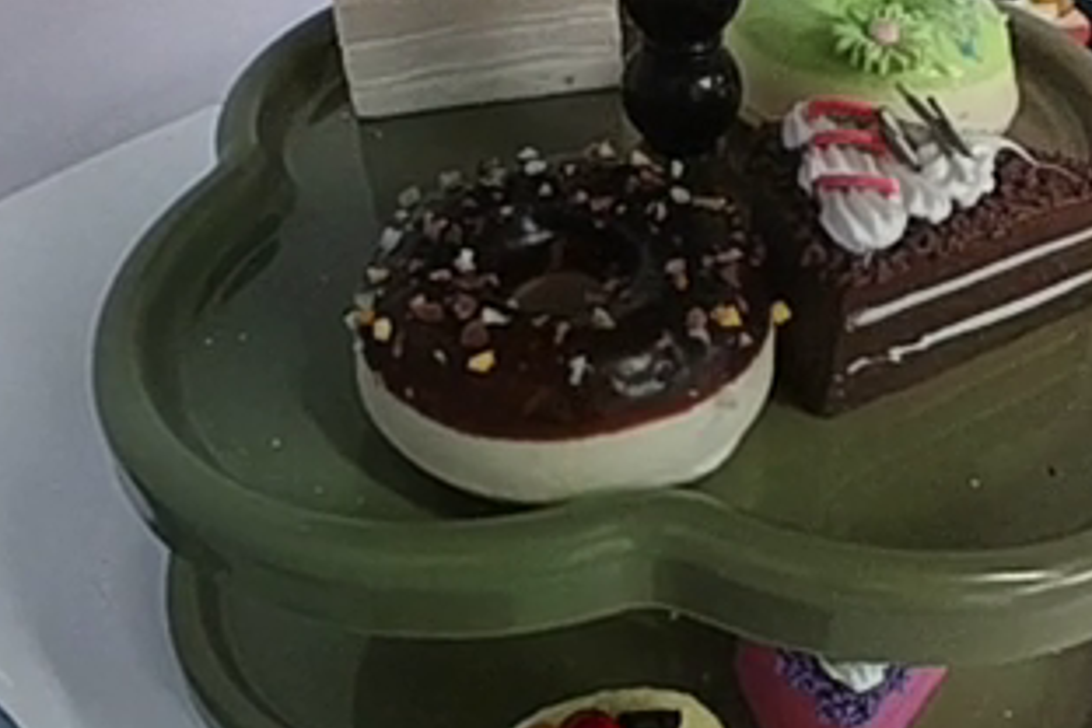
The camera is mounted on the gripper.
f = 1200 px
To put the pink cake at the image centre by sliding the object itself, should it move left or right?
Left
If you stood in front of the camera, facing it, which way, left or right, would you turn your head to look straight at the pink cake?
Left
